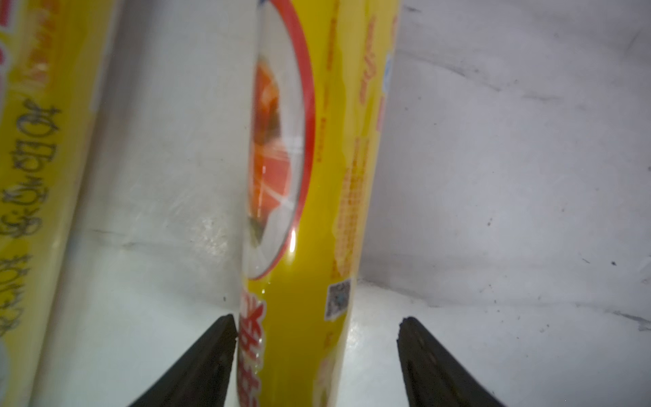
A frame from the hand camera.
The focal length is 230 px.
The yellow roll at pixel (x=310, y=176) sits 7 cm from the gripper's fingertips.
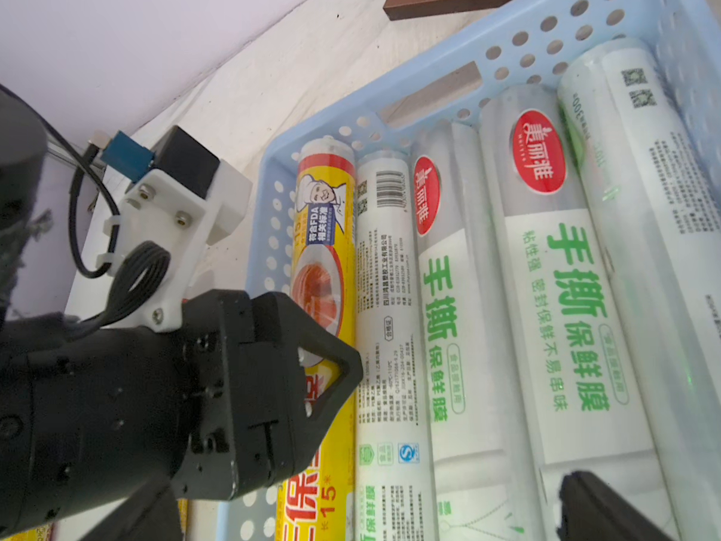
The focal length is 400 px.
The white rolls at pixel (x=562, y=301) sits 13 cm from the gripper's fingertips.
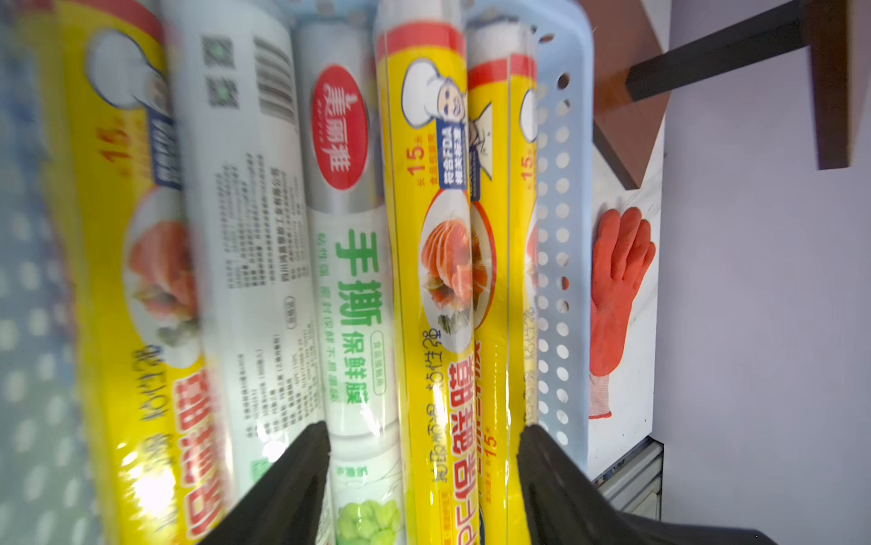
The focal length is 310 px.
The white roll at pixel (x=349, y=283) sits 8 cm from the gripper's fingertips.
